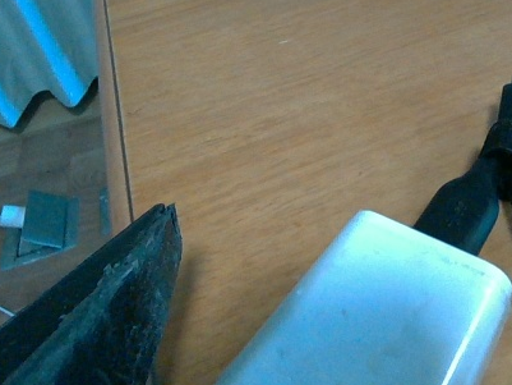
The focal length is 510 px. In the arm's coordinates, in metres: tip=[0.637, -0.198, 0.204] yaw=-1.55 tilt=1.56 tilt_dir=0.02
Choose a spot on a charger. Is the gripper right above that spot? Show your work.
Charger: at (368, 329)
Spot straight below the gripper: (374, 250)
Offset right in the image ≈ -0.002 m
Offset up in the image ≈ -0.017 m
Image right, in the arm's axes = (cos(yaw), sin(yaw)) = (cos(-1.55), sin(-1.55)) = (0.021, -1.000)
Image up, in the arm's axes = (-sin(yaw), cos(yaw)) = (1.000, 0.021)
Move = offset right * image right + offset up * image up = -0.002 * (0.021, -1.000) + (-0.017) * (1.000, 0.021) = (-0.017, 0.002) m
Target = tip + move = (0.637, -0.198) + (-0.017, 0.002) = (0.620, -0.196) m
Length of the move = sqrt((-0.017)^2 + 0.002^2) = 0.017 m
Lined up (within 0.02 m)? 0.017 < 0.02, so yes
